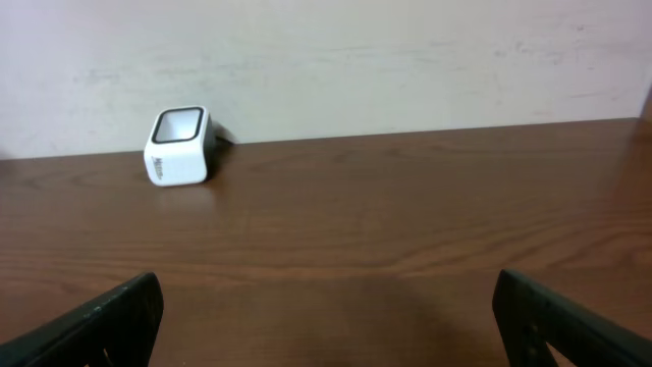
The forward offset of the scanner from the gripper's fingertips along the approach axis is 0.39 metres.
I need to move sideways to line up with the scanner, and the move is 0.21 metres left.
